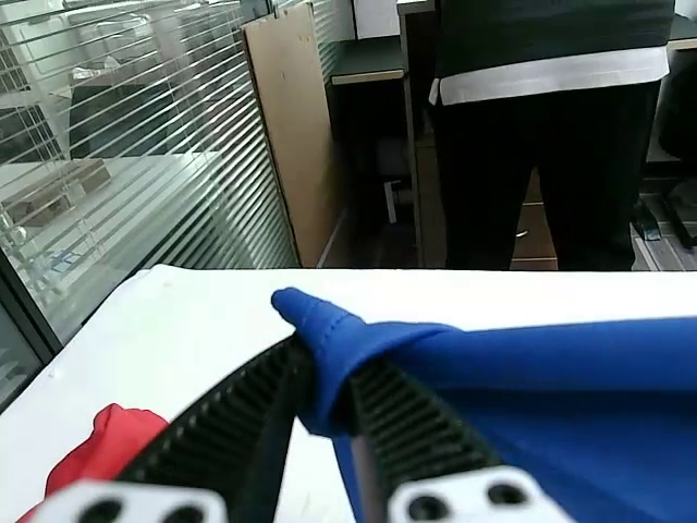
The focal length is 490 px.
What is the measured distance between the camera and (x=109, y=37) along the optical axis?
816 millimetres

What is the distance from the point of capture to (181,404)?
0.533m

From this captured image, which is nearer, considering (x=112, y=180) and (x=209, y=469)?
(x=209, y=469)

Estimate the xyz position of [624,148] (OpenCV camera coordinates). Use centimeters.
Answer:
(50.5, -20.5, 90.4)

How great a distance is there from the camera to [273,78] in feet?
4.586

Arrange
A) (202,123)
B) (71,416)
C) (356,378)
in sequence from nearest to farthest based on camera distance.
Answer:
(356,378) < (71,416) < (202,123)

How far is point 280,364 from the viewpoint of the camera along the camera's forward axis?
114 millimetres

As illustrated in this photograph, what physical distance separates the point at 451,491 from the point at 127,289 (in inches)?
30.23

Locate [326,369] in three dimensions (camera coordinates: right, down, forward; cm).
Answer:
(-0.5, 2.6, 11.9)

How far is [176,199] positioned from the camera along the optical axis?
1.001m

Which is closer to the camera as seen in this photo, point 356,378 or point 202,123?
point 356,378

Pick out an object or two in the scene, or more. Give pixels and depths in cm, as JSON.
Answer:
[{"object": "red garment", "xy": [104, 440], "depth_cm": 42.1}]

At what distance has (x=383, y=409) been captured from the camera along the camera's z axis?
0.323 feet

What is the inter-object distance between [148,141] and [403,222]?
1523 millimetres

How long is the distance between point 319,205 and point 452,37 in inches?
38.41

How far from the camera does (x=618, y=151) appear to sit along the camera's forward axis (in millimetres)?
907

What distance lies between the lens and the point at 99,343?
2.118 feet

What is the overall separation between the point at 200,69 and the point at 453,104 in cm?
57.1
